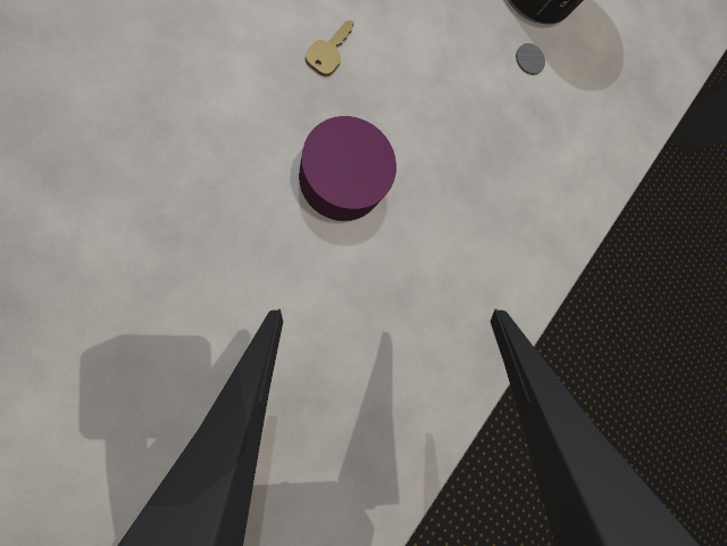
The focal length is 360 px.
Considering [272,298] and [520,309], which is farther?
[520,309]

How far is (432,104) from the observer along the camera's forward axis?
9.66 inches

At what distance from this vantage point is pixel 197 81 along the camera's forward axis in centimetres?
21.0

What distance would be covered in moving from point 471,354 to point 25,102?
0.286 meters

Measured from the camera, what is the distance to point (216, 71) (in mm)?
213

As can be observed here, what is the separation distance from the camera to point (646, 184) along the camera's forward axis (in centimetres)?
140.8

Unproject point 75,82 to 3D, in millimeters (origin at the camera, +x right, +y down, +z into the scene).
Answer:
(-155, -103, 195)

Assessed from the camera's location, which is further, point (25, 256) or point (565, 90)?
point (565, 90)

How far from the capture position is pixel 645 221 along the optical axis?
4.544 feet

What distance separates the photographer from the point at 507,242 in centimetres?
24.7

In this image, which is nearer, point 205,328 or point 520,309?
point 205,328

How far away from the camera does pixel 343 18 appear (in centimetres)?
23.7

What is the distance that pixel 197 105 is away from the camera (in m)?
0.209

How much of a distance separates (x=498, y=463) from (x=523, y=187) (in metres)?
1.137

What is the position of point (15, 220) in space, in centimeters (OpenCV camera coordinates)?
(-17.5, -2.6, 18.1)

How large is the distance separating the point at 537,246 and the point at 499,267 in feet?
0.116

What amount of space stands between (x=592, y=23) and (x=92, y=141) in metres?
0.365
